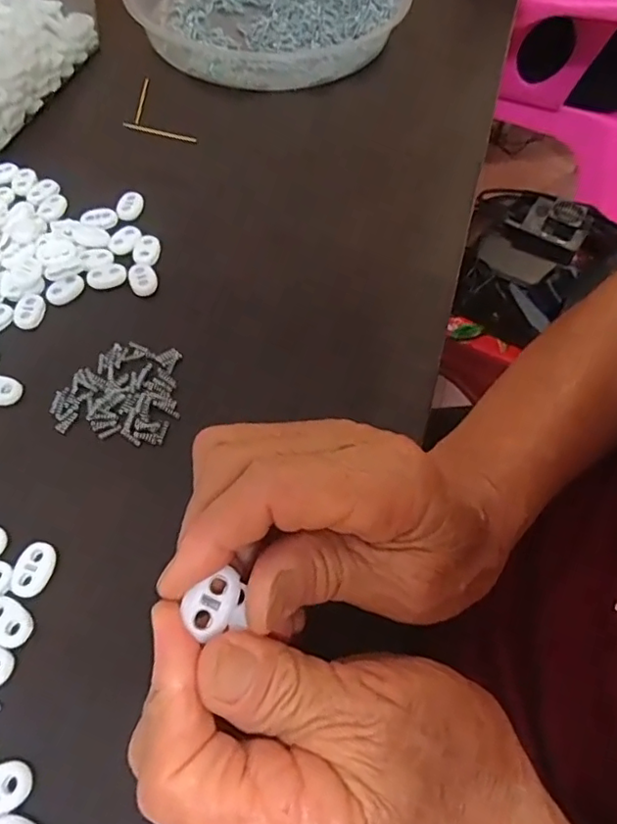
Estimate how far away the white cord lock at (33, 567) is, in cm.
25.0
